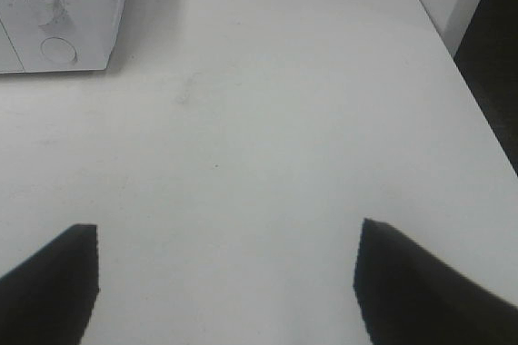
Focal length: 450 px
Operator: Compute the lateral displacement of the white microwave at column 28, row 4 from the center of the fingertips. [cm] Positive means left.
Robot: +18.1
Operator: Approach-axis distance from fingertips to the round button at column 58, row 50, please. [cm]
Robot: 39.9
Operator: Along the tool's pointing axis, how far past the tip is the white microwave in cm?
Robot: 35.3
